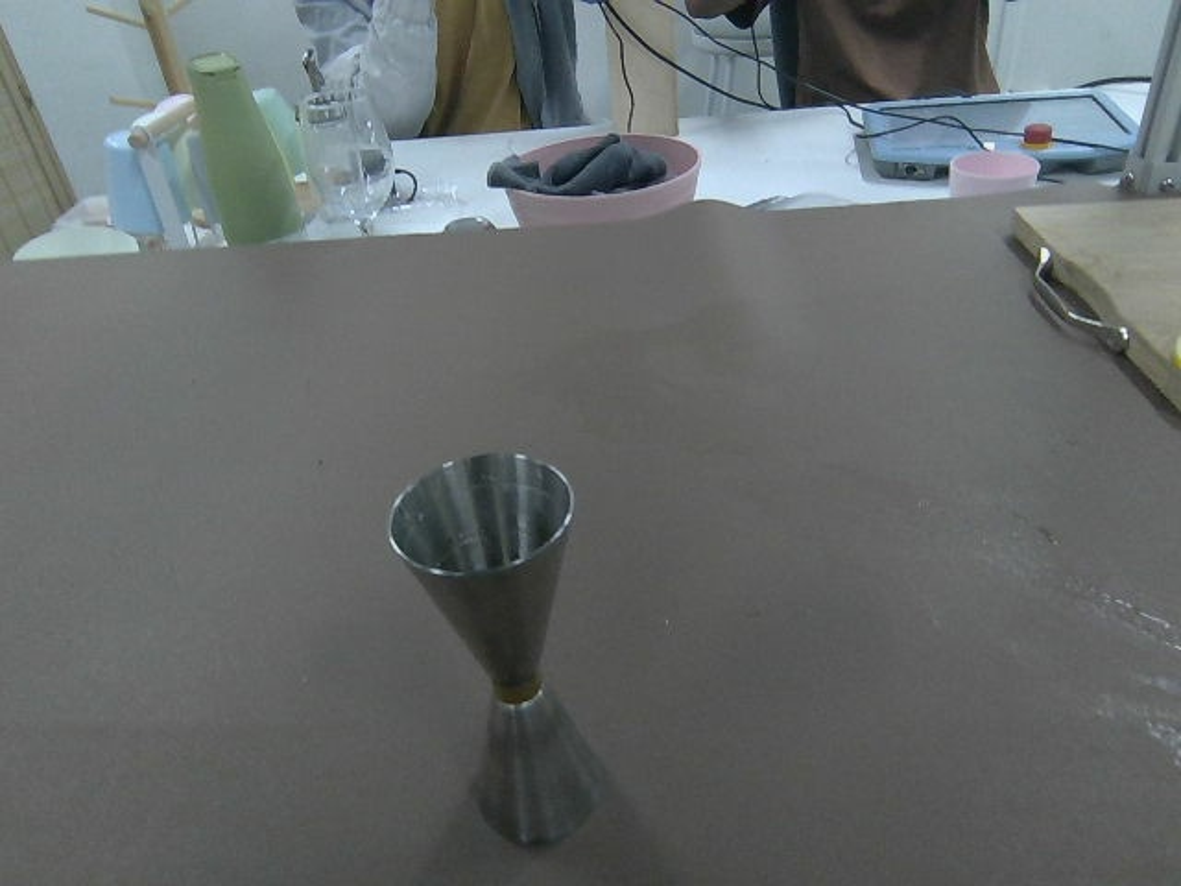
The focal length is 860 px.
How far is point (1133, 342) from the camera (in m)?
0.447
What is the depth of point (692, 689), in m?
0.305
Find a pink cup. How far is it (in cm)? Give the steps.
Location: (978, 174)
Opposite edges: (948, 175), (1040, 168)
Apparent span = √((1040 − 948)² + (175 − 168)²) = 92 px
Real span ≈ 7.9 cm
Distance = focal length × real span ÷ apparent span = 860 × 7.9 ÷ 92 = 73.8 cm
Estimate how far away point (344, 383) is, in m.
0.513
